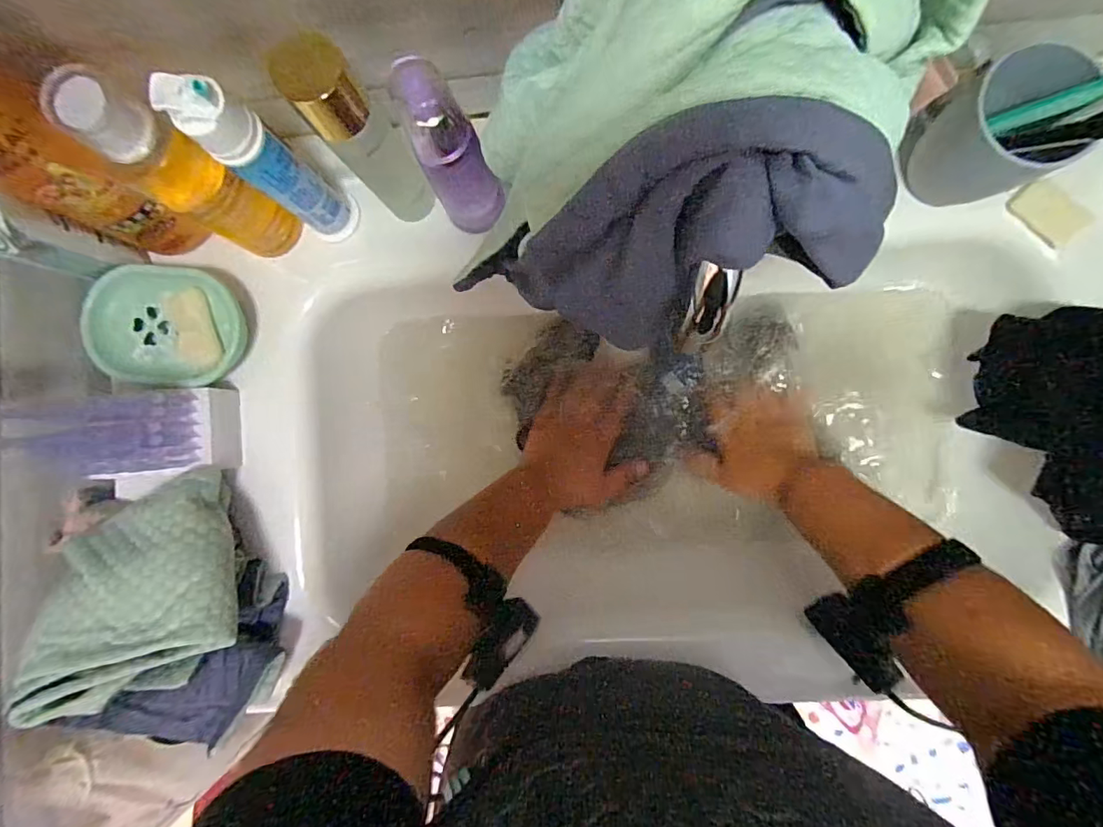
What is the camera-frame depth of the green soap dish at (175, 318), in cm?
43.1
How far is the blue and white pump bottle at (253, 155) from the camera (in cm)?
35.4
